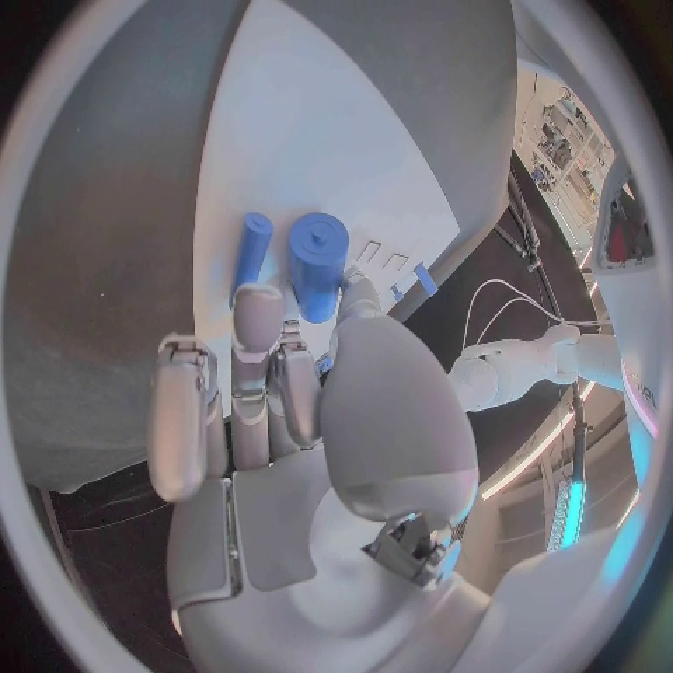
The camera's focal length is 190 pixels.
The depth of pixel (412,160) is 10.3 centimetres.
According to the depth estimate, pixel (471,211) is 24.6 centimetres from the camera.
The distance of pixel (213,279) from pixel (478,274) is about 80.9 centimetres.
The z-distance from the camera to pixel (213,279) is 9.4 centimetres.
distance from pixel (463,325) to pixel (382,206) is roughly 72.7 centimetres
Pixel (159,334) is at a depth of 9.6 centimetres.
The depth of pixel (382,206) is 12.7 centimetres.
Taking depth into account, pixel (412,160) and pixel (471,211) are 24.7 centimetres apart.
